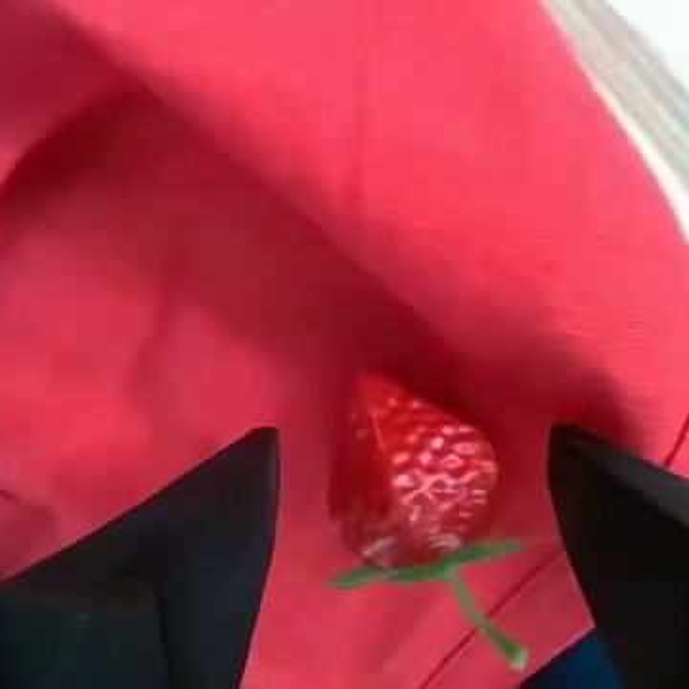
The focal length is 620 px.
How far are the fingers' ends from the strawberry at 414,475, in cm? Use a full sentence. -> Right now, the strawberry at 414,475 is 1.1 cm from the gripper tips.
